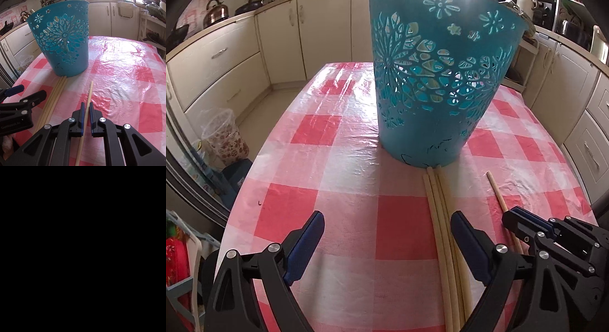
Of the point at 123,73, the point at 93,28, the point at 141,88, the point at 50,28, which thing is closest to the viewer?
the point at 50,28

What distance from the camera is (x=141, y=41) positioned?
61.3 centimetres

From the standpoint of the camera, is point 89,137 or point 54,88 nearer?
point 89,137

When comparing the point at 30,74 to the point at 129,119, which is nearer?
the point at 129,119

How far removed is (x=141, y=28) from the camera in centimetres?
57.4

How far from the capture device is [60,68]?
0.539 feet

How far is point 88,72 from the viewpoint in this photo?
0.608 feet

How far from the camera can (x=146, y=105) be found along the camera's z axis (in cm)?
10.4

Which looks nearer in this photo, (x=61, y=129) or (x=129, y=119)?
(x=61, y=129)

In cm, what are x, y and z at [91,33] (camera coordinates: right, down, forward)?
(10.7, -72.6, 97.5)

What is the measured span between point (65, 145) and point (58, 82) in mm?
152

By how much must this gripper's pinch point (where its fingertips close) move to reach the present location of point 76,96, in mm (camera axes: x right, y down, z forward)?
(-22, -15, 20)

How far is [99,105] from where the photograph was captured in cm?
12.8

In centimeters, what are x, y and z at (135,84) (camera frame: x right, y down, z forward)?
(11.1, 0.3, 13.9)

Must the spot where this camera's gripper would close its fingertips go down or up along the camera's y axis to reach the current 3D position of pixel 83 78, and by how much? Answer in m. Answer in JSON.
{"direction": "up", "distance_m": 0.051}

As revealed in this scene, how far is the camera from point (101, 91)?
14.5cm

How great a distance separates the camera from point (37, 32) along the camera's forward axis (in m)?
0.096

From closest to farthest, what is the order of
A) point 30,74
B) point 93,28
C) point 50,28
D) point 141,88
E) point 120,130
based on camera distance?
point 120,130
point 50,28
point 141,88
point 30,74
point 93,28

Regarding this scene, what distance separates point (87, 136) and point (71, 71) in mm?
133

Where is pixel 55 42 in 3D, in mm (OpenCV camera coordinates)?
(-48, -68, 115)

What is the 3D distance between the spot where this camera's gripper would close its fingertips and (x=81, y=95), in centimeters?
2.9

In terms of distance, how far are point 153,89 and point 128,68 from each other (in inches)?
3.28

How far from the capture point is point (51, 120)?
12.0 centimetres

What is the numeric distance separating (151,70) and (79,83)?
19.9cm

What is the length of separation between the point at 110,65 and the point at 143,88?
4.03 inches

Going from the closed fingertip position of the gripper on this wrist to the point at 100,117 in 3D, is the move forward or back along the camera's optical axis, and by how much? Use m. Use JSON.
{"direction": "back", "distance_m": 0.041}

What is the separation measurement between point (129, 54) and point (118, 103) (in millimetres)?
182
